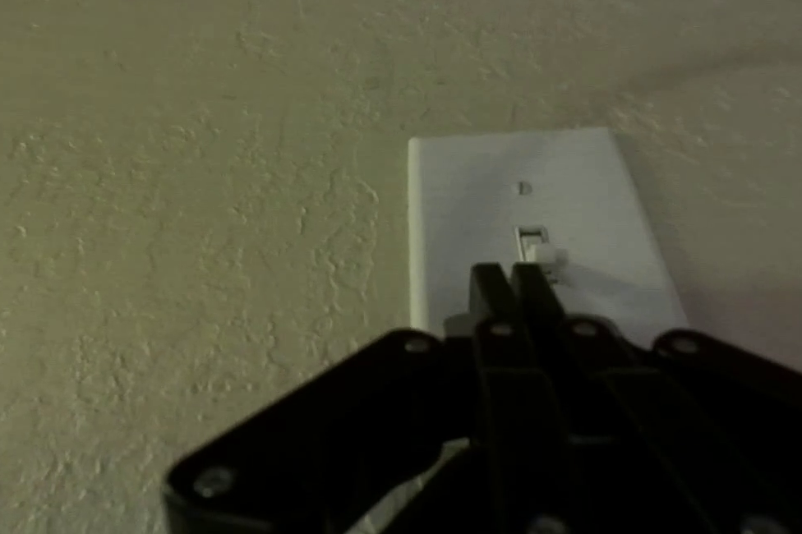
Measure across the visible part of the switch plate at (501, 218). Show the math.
Physical span ≈ 8.2 cm
Edge pixels: (408, 238), (653, 235)
Apparent span = sqrt((653 - 408)^2 + (238 - 235)^2) = 245 px
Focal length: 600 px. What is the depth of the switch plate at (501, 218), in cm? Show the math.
Depth = focal length * physical span / apparent span = 600 * 8.2 / 245 = 20.1 cm
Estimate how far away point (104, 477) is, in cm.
16.2
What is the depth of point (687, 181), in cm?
21.9
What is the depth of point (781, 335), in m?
0.18
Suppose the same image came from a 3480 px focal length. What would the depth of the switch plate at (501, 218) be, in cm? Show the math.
Depth = focal length * physical span / apparent span = 3480 * 8.2 / 245 = 116.5 cm
